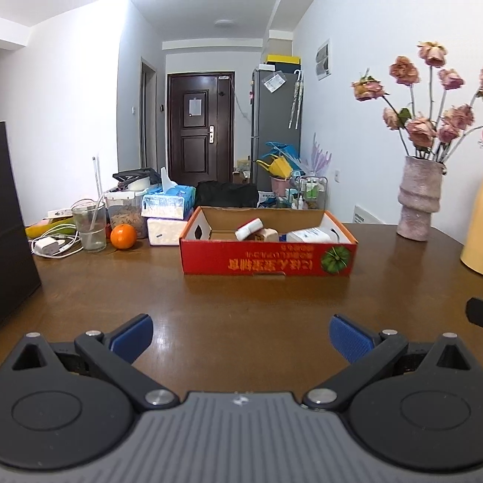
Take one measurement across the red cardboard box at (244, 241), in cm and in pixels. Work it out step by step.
Physical size ≈ 32.6 cm
Endpoints: (179, 240), (357, 244)
Apparent size = sqrt((357 - 179)^2 + (244 - 240)^2) = 178 px
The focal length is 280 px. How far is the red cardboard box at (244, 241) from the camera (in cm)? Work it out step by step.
Depth = focal length * physical size / apparent size = 280 * 32.6 / 178 = 51.3 cm
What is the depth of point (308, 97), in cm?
261.2
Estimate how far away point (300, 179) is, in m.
2.173
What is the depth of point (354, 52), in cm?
143.4
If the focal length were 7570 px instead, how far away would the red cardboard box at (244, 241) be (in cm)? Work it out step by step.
Depth = focal length * physical size / apparent size = 7570 * 32.6 / 178 = 1386.4 cm
